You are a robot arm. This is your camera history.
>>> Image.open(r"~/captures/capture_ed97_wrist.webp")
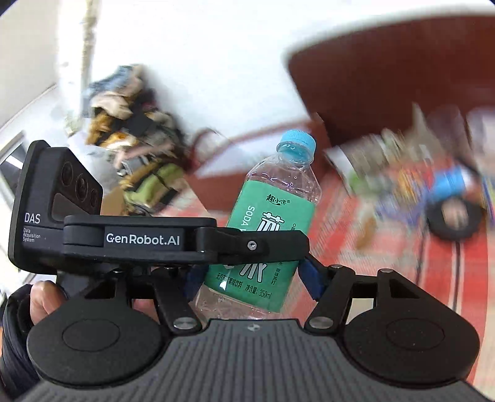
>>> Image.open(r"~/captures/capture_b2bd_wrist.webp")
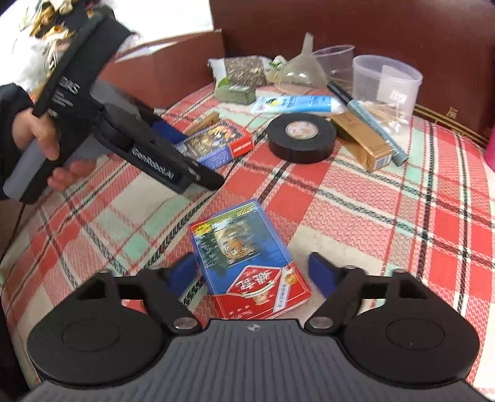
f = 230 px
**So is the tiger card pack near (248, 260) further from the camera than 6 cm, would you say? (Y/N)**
Y.

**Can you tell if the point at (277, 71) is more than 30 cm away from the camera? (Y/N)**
Y.

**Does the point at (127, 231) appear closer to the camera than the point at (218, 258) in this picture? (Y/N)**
N.

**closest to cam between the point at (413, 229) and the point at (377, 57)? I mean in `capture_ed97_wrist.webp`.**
The point at (413, 229) is nearer the lens.

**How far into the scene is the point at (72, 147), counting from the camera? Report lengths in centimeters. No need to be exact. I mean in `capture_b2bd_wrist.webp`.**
Its depth is about 14 cm.

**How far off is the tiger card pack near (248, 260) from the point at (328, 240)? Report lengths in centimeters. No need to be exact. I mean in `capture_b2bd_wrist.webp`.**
That's roughly 8 cm.

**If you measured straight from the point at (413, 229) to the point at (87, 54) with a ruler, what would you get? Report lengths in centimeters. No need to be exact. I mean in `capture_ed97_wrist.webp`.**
approx 136 cm

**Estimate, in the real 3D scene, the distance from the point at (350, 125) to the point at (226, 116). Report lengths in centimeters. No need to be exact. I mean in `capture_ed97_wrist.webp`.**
35 cm or so.

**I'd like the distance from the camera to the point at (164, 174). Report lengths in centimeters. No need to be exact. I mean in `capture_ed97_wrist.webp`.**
Looks like 72 cm.

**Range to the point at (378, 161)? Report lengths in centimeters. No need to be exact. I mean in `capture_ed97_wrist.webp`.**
About 36 cm.

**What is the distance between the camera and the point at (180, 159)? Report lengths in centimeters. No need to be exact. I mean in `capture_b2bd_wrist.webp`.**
It's roughly 17 cm from the lens.

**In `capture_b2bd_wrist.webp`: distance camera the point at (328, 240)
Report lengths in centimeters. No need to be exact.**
I'd estimate 18 cm.

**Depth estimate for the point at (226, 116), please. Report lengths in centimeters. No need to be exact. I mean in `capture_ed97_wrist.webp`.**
Around 62 cm.

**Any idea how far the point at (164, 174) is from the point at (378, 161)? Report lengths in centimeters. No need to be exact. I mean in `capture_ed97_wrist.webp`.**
About 63 cm.

